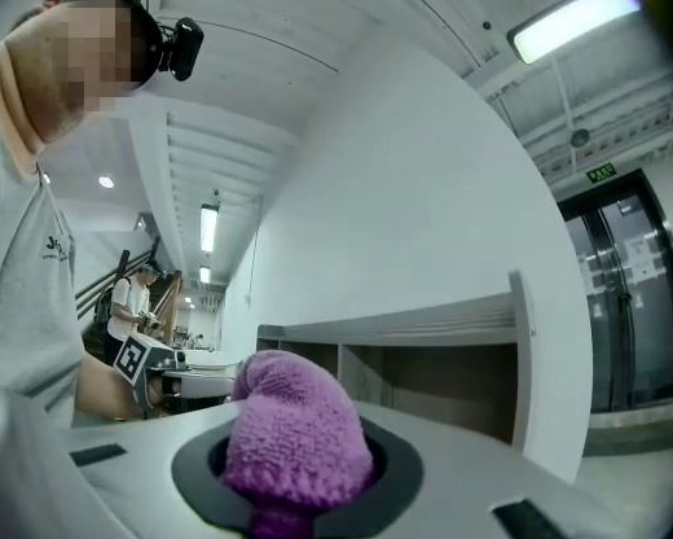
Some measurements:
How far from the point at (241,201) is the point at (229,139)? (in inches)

32.3 in

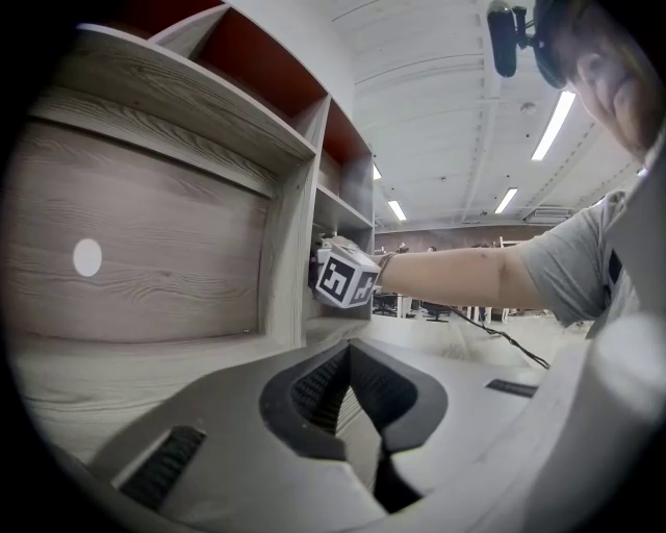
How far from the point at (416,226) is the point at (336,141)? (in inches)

192.6 in

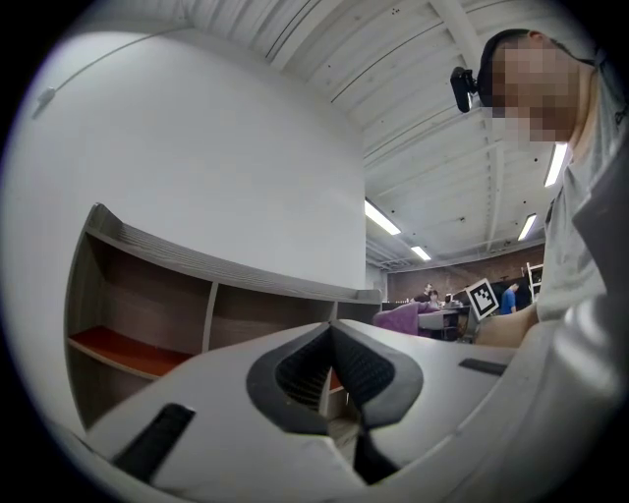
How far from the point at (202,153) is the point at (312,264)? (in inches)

21.9 in

